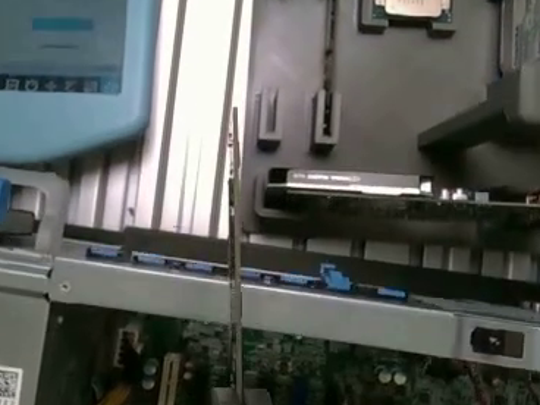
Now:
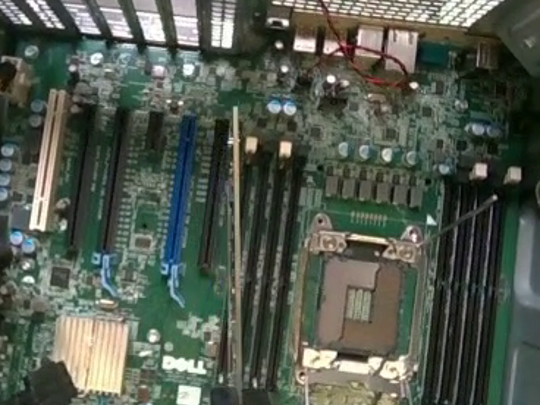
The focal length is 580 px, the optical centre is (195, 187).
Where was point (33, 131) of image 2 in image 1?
[145, 393]
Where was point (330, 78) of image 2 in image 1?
hidden
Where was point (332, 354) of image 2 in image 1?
out of view
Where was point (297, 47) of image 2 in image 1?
hidden
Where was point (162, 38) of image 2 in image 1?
hidden
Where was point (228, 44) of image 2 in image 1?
hidden
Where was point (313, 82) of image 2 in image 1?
hidden
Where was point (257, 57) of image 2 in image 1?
hidden
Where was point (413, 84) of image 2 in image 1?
hidden
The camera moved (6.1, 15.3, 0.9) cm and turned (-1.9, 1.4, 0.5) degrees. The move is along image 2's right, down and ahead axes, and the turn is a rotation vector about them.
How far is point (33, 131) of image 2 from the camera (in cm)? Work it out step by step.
Match in image 1: (145, 393)
Lens distortion: small
Without the rotation = (145, 393) rotated by (1.9, -1.4, -0.5) degrees = (133, 373)
Shift in y = 373 - 131 = 242 px
Pixels from centre = 373 - 187 = 186 px
Depth = (focal length · move down - pixels from centre · move ahead) / shift = (580 · 15.3 - 186 · 0.9) / 242 = (8874 - 167.4) / 242 = 8706.6 / 242 = 36.0 cm
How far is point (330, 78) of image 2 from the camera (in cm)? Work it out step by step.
Match in image 1: hidden, so can't triangulate
Depth ≈ 34.7 cm
